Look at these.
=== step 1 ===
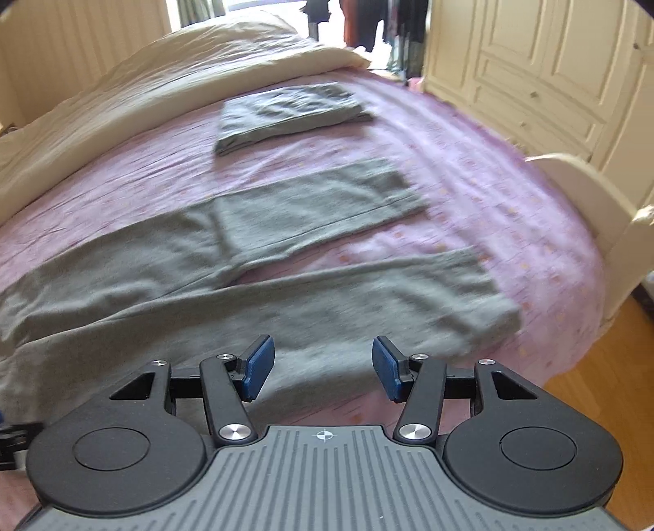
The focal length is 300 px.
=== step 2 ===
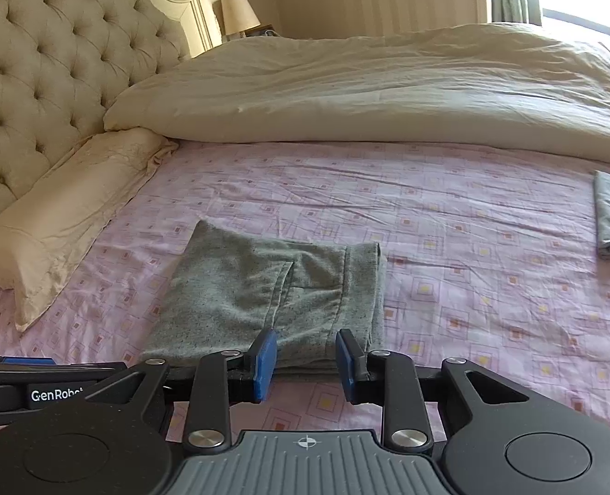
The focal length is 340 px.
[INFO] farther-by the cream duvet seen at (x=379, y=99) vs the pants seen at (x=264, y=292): 33 cm
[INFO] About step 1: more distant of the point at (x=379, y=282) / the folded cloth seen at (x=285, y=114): The folded cloth seen at (x=285, y=114)
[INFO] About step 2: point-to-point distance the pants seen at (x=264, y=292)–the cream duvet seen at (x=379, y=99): 56 cm
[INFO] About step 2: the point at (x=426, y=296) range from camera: 40 cm
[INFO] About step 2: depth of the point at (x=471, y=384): 7 cm
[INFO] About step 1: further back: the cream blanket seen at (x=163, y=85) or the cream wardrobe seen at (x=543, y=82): The cream wardrobe
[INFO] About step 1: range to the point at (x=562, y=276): 32 cm
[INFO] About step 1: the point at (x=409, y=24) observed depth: 160 cm
